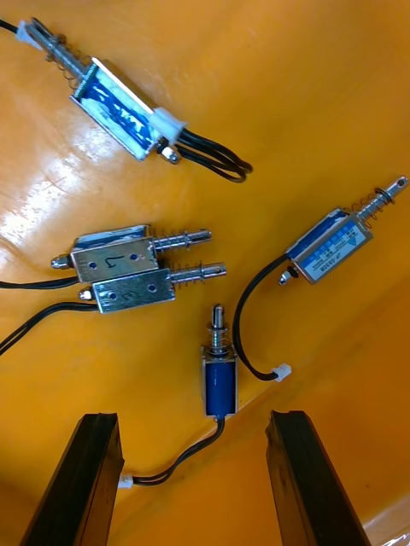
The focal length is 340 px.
### From the camera's point of view, is the spot at pixel x=395, y=177 more than 0.09 meters away?
Yes

### What's the range from the camera to the spot at pixel x=100, y=221?
0.132 meters

### Is the spot at pixel x=356, y=370 more remote from the camera than the spot at pixel x=102, y=96?
Yes

### Tell me the distance from the viewpoint to the spot at pixel x=170, y=63.
0.116 meters

